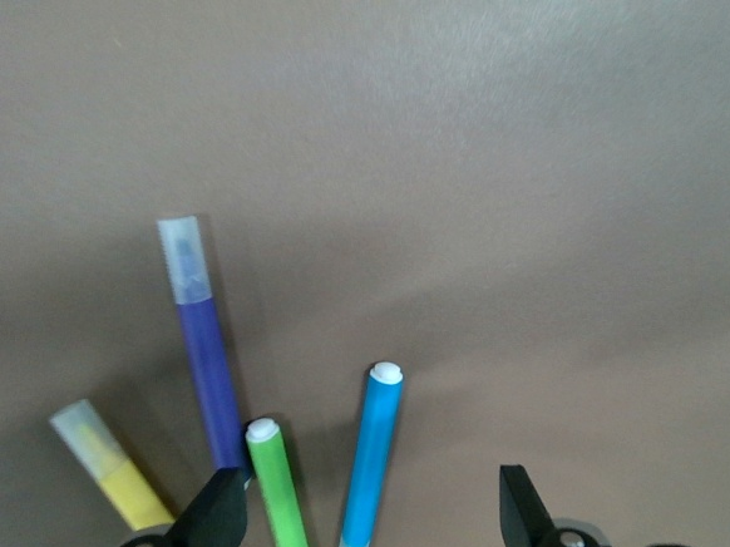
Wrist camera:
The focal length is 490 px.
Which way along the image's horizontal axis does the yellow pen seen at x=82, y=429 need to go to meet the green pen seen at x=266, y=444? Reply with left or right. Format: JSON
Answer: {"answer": "right"}
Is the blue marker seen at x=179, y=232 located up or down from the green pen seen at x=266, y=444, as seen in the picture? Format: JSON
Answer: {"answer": "up"}
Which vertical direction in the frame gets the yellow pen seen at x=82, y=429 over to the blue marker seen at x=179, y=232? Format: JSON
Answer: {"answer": "up"}
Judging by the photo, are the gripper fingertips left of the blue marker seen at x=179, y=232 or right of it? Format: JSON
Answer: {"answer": "right"}
